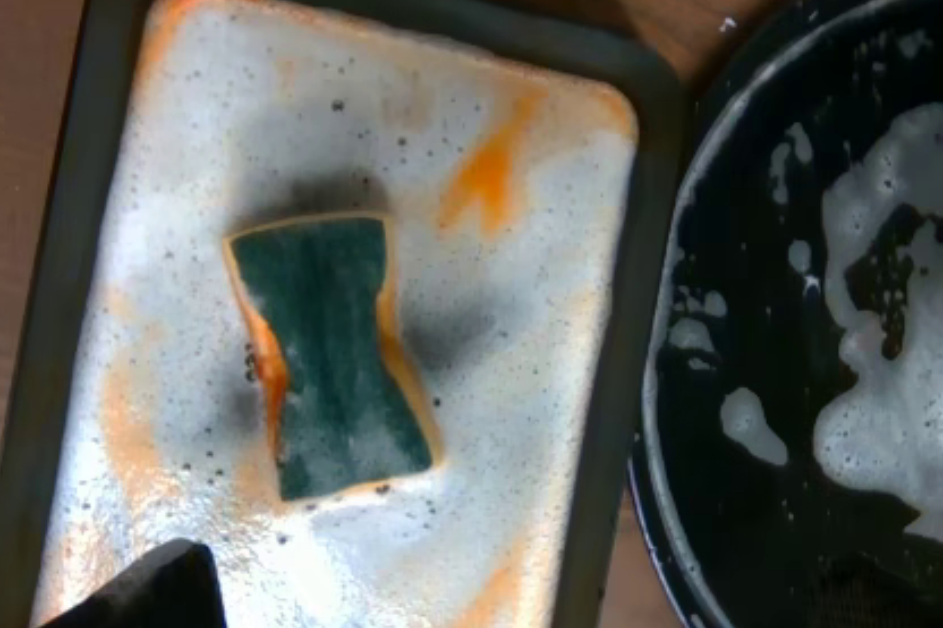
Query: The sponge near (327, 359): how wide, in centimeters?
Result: Approx. 4.9 centimeters.
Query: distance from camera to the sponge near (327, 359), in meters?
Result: Approx. 0.235 meters.
